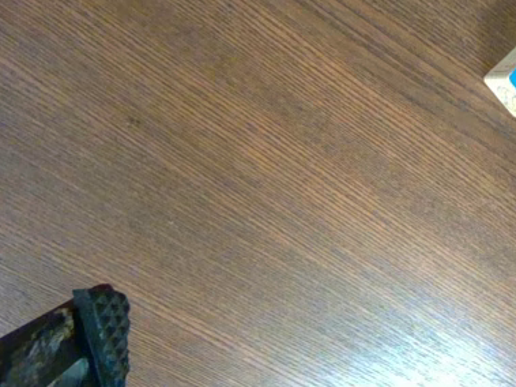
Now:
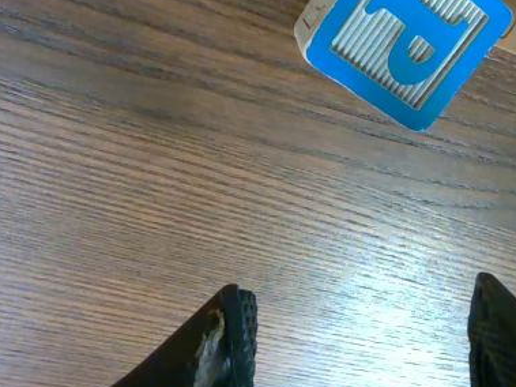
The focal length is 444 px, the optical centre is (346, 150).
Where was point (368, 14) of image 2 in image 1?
out of view
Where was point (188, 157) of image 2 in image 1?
[419, 125]
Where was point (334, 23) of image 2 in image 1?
out of view
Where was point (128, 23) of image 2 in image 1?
[418, 59]
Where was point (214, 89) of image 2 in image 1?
[442, 95]
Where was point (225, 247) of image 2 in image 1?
[418, 179]
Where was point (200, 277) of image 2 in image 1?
[400, 193]
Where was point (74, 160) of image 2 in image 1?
[370, 112]
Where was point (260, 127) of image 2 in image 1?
[455, 119]
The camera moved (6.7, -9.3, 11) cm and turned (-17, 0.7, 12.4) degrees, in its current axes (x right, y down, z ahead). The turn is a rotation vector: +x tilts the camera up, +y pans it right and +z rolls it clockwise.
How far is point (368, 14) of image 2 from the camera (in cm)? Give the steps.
In image 1: out of view, so can't triangulate
Estimated depth ≈ 7.9 cm
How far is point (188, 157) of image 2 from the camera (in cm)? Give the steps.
In image 1: (419, 125)
Lens distortion: small
Without the rotation = (419, 125) rotated by (17, -0.7, -12.4) degrees = (396, -28)
Shift in x = 396 - 188 = 208 px
Pixels from centre = 396 - 346 = 50 px
Depth = (focal length * move right - pixels from centre * move ahead) / shift = (444 * 6.7 - 50 * 11) / 208 = (2974.8 - 550) / 208 = 2424.8 / 208 = 11.7 cm
